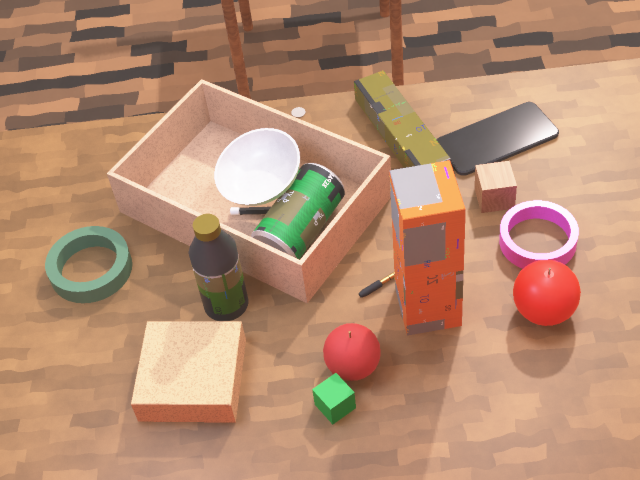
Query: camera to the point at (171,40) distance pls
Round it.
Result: around 3.0 metres
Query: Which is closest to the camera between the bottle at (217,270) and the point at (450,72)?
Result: the bottle at (217,270)
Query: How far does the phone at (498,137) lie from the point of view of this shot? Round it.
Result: around 1.4 metres
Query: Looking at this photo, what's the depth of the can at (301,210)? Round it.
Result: around 1.3 metres
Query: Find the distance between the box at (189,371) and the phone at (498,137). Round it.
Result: around 0.5 metres
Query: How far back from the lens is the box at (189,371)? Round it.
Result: around 1.2 metres
